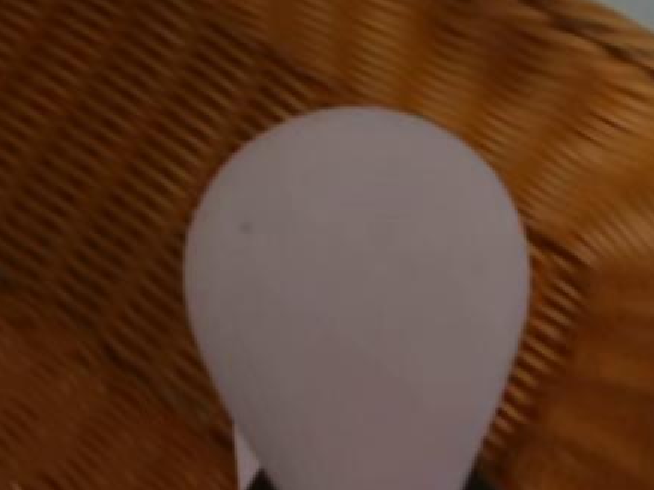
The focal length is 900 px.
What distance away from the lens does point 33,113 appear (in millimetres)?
296

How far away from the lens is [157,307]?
11.57 inches

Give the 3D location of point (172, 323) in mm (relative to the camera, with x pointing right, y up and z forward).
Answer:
(-50, -25, 294)

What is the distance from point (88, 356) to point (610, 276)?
0.545 feet

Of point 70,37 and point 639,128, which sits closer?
point 639,128

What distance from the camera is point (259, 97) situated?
29.3 centimetres

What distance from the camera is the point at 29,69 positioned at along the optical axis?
0.296 m

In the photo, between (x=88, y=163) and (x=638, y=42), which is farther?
(x=88, y=163)

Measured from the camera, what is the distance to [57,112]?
11.63 inches

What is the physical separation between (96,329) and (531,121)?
0.496 feet

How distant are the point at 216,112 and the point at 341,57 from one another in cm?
4.6

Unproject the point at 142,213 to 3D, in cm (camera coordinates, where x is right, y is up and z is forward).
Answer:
(-6.0, 1.0, 29.4)

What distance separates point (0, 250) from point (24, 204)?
0.66 inches

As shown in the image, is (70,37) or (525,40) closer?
(525,40)

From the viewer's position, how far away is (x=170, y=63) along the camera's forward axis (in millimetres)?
294

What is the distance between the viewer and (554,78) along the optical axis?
23.3 centimetres

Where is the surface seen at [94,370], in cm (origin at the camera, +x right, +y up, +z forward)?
(-7.3, -3.9, 28.8)

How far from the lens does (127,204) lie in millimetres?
295

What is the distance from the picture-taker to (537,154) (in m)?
0.265

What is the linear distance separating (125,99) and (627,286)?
170 mm

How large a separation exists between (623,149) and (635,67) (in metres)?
0.031
